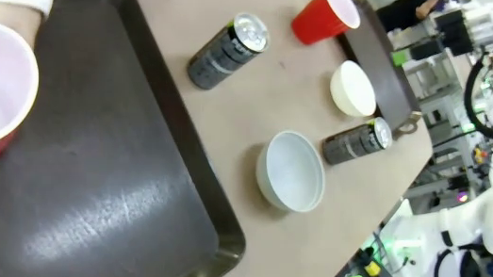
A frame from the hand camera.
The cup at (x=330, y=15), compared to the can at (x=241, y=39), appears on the right side in the image.
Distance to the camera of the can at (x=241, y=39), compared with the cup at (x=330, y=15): closer.
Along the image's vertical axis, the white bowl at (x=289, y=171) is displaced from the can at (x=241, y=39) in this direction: down.
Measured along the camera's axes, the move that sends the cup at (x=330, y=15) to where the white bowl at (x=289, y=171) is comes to 3.4 inches left, 10.7 inches down and 1.7 inches back.
